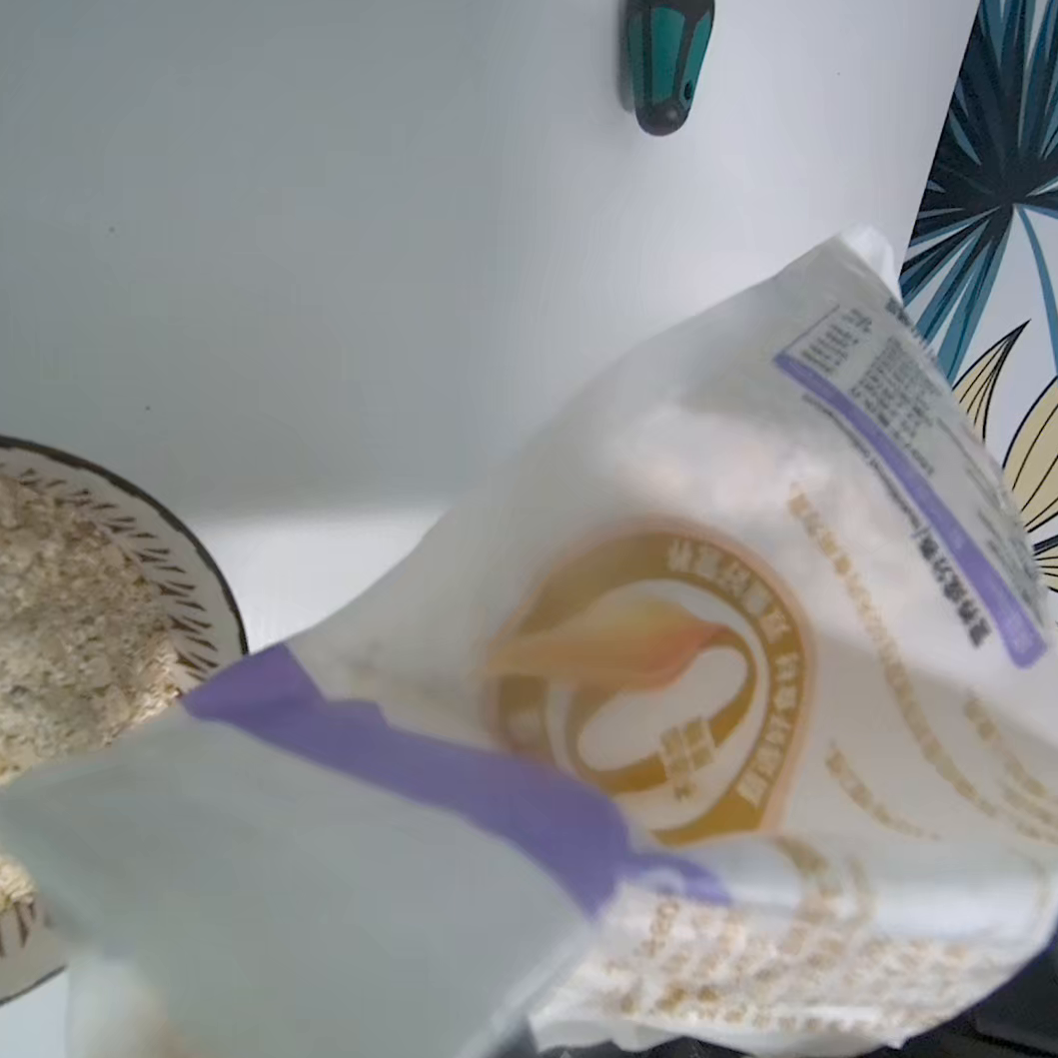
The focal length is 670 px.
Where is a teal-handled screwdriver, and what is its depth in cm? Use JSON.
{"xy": [678, 28], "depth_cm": 23.8}
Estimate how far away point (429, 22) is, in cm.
20.3
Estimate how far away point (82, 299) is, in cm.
16.4
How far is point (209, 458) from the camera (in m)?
0.196
